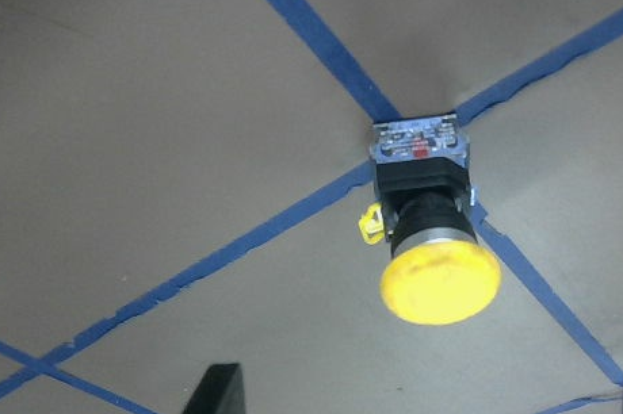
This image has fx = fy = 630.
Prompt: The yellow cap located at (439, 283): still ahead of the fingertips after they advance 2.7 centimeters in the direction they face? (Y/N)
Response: Y.

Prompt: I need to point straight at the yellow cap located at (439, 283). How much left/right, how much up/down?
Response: Right: 0 centimeters, up: 1 centimeter.

